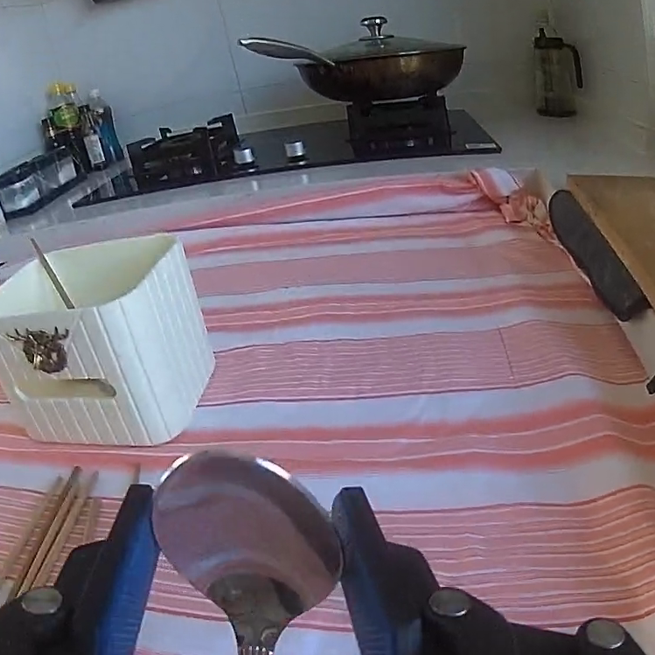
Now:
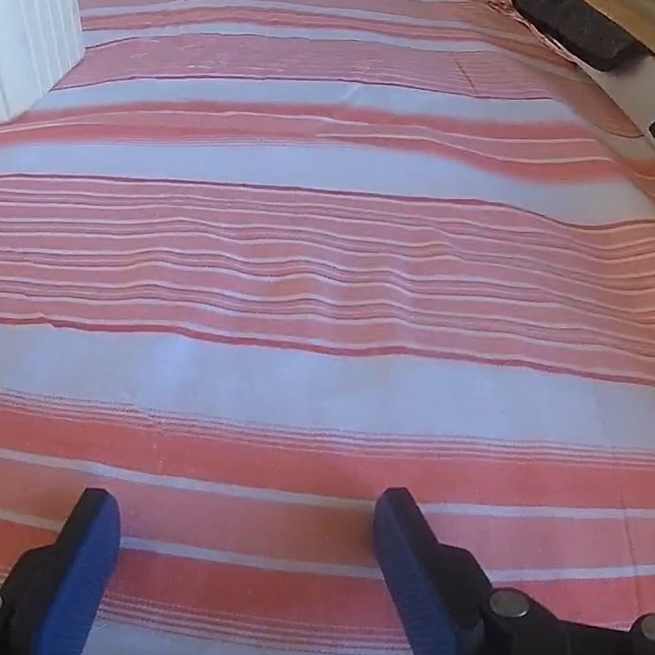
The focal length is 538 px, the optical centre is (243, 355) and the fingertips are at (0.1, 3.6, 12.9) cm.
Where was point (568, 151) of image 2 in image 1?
[578, 432]
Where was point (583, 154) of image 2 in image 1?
[589, 432]
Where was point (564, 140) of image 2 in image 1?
[576, 420]
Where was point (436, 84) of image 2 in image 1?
[484, 380]
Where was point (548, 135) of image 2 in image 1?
[564, 418]
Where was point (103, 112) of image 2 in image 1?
[242, 439]
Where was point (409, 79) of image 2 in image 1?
[464, 380]
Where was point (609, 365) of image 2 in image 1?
[572, 616]
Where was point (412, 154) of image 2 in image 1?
[461, 471]
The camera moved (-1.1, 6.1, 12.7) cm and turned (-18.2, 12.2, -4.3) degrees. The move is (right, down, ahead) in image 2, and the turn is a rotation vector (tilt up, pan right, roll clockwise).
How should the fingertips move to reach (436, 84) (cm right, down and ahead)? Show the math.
In image 1: (484, 380)
Lens distortion: too large to triangulate
Depth by eye ≈ 26.9 cm
Right of the camera ≈ 11.2 cm
Down from the camera ≈ -15.7 cm
Offset = (right, down, depth) − fingertips = (11.2, -15.7, 26.9) − (0.1, 3.6, 12.9) = (11.1, -19.3, 14.0) cm
Between the fingers? no
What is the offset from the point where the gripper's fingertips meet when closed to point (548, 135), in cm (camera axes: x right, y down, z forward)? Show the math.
In image 1: (564, 418)
Lens distortion: too large to triangulate
Depth by eye ≈ 22.7 cm
Right of the camera ≈ 15.7 cm
Down from the camera ≈ -11.3 cm
Offset = (right, down, depth) − fingertips = (15.7, -11.3, 22.7) − (0.1, 3.6, 12.9) = (15.6, -14.9, 9.8) cm
Between the fingers? no
